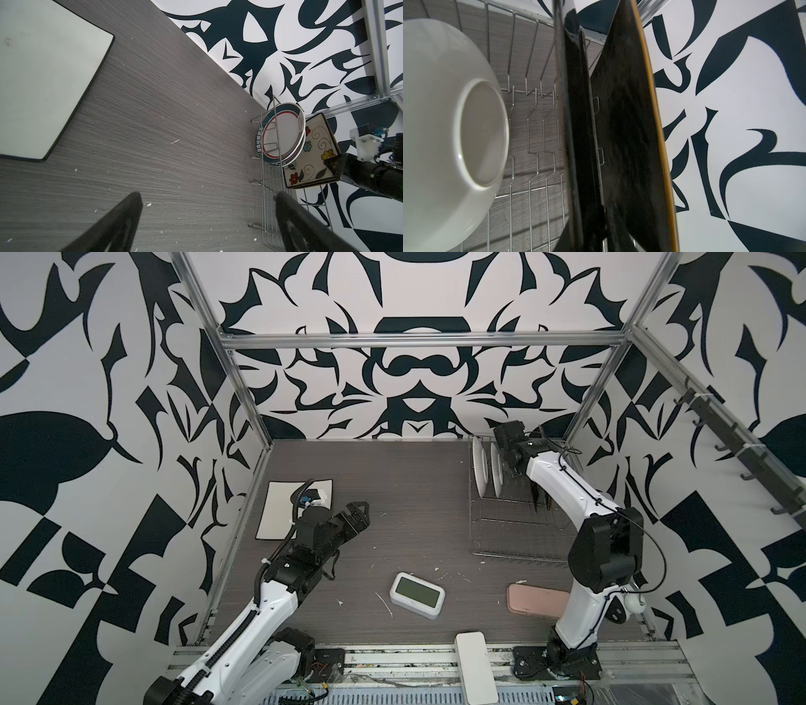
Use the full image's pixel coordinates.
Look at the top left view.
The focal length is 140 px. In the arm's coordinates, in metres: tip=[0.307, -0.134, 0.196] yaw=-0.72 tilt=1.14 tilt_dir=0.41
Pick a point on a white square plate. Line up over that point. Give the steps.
White square plate: at (43, 76)
Going straight down, the gripper lands at: (122, 203)
Offset right in the image ≈ -0.135 m
Offset up in the image ≈ 0.137 m
Image right, in the arm's axes = (cos(yaw), sin(yaw)) = (cos(-0.72), sin(-0.72)) = (0.752, -0.659)
Image up, in the arm's axes = (-sin(yaw), cos(yaw)) = (0.659, 0.752)
Move = offset right × image right + offset up × image up = -0.135 × (0.752, -0.659) + 0.137 × (0.659, 0.752) = (-0.011, 0.192) m
Target = tip + move = (0.307, -0.134) + (-0.011, 0.192) = (0.296, 0.058) m
Length of the move = √((-0.011)² + 0.192²) = 0.192 m
Already lined up (within 0.02 m)? 0.192 ≥ 0.02, so no
